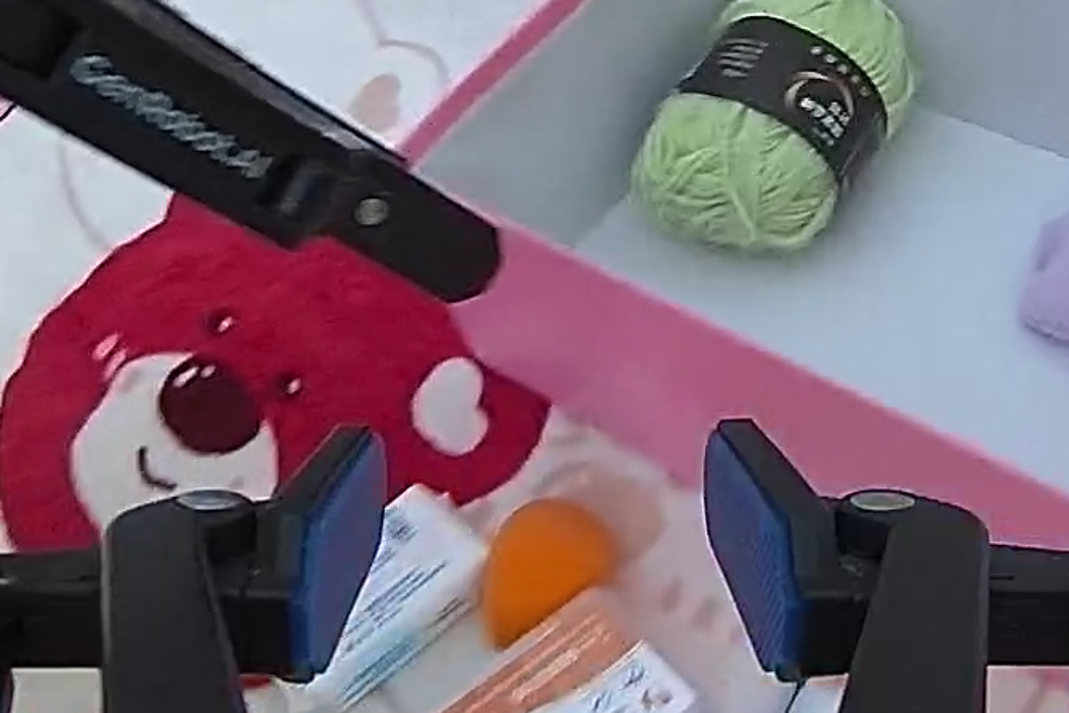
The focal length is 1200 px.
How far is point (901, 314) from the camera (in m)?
0.428
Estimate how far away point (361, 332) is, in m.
0.480
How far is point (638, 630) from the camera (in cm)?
37.1
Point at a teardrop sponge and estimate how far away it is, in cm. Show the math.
Location: (545, 566)
Edges: (478, 599), (605, 521)
Span in pixels = sqrt((605 - 478)**2 + (599 - 521)**2) = 149 px
True span ~ 4.9 cm
Depth = focal length * true span / span in pixels = 1200 * 4.9 / 149 = 39.5 cm
